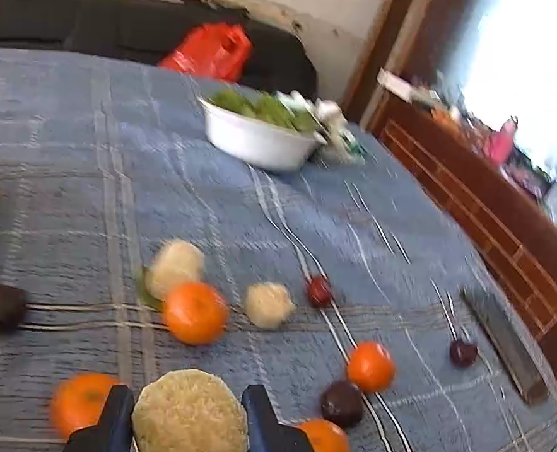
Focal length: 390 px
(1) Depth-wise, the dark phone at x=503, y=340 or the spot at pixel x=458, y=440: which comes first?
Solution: spot at pixel x=458, y=440
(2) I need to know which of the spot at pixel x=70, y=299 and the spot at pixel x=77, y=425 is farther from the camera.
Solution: spot at pixel x=70, y=299
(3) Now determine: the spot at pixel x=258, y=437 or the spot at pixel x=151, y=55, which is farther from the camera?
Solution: spot at pixel x=151, y=55
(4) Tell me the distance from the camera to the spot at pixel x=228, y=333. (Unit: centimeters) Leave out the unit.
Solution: 23.9
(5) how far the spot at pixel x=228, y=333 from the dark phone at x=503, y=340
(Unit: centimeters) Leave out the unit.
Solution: 33.0
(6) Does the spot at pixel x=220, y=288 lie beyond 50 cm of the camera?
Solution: No
